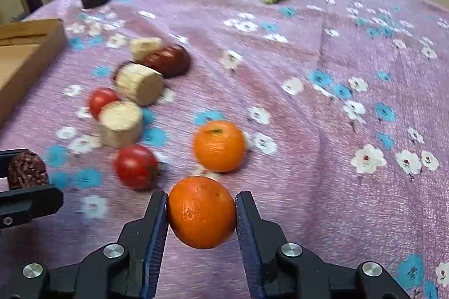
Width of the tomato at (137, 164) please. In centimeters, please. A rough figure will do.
3 centimeters

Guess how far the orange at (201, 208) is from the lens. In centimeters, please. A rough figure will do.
11 centimeters

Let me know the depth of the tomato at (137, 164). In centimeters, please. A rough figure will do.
17 centimeters

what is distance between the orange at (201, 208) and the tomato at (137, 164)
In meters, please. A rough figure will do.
0.07 meters

